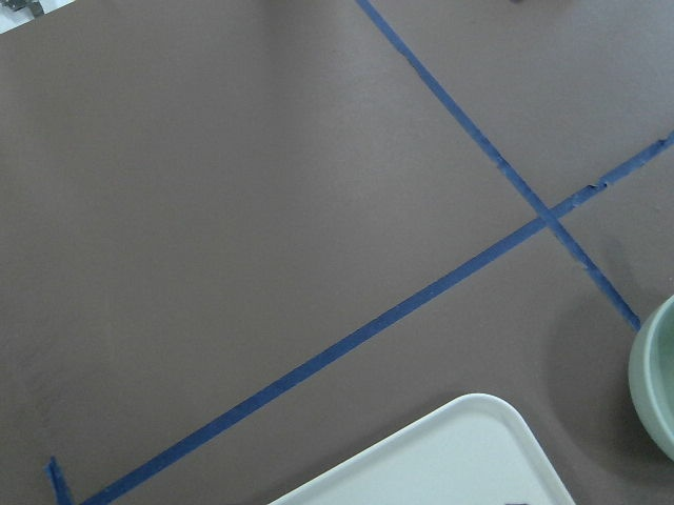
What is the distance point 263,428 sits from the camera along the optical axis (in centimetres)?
33.4

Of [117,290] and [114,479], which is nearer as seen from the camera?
[114,479]

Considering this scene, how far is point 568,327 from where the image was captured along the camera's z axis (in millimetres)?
357

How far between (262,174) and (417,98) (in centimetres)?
14.8

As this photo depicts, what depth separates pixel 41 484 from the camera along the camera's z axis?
32.3cm

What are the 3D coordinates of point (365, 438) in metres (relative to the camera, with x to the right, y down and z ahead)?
(0.019, 0.124, 0.332)

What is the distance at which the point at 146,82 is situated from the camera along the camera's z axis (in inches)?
16.69

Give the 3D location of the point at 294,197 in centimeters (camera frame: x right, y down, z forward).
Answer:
(-3.4, -4.6, 39.0)

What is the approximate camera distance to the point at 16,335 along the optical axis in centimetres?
35.4

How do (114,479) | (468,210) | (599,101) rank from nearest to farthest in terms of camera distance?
(114,479) → (468,210) → (599,101)

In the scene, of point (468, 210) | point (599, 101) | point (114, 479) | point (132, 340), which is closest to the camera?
point (114, 479)

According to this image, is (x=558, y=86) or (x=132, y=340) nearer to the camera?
(x=132, y=340)

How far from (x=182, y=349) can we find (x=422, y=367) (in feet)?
0.564

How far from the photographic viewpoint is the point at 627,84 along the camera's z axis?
425mm

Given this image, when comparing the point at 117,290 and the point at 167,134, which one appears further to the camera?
the point at 167,134

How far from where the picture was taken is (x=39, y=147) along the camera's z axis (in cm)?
40.3

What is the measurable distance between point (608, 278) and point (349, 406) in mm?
217

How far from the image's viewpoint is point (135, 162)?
15.71 inches

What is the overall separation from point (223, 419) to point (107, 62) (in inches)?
12.72

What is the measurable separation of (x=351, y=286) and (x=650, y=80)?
32.3cm

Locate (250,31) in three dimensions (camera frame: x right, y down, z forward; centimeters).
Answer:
(-7.9, -20.3, 44.2)

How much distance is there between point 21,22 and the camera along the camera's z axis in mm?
445

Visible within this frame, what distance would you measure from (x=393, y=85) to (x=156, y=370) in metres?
0.299
